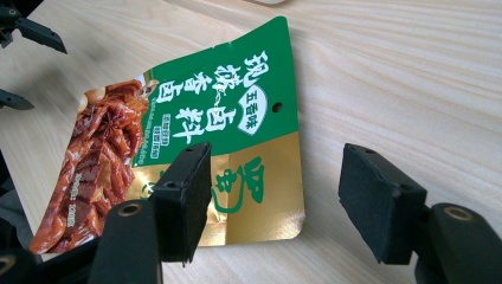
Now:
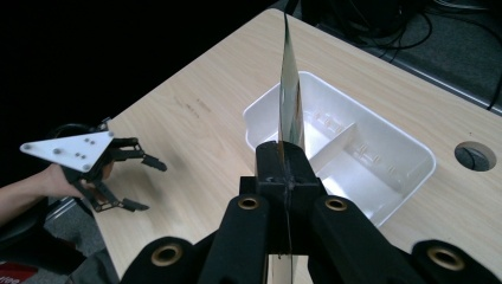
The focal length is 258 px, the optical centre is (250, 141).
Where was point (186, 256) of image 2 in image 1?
on the gripper
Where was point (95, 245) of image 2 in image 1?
hidden
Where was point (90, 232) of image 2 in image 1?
hidden
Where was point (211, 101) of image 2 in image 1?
out of view
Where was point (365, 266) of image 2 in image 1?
on the gripper
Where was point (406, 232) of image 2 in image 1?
out of view
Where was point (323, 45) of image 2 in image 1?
out of view
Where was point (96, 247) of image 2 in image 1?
hidden
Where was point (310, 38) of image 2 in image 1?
out of view
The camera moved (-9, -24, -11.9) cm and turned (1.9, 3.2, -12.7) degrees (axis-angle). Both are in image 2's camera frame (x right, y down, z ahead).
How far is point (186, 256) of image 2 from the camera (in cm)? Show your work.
Same point in image 1: it moves with the camera, so can't triangulate
Depth ≈ 5.3 cm
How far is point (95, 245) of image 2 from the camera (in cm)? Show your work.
Same point in image 1: hidden, so can't triangulate
Depth ≈ 115.3 cm
